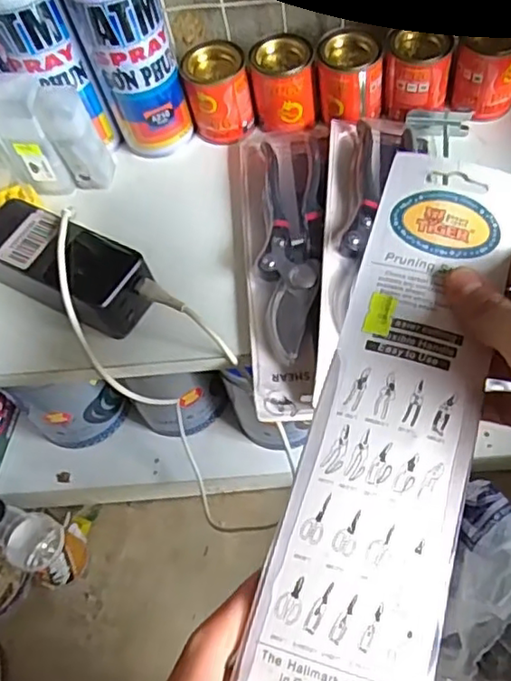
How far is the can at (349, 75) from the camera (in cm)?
53.0
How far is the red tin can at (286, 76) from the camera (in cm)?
53.3
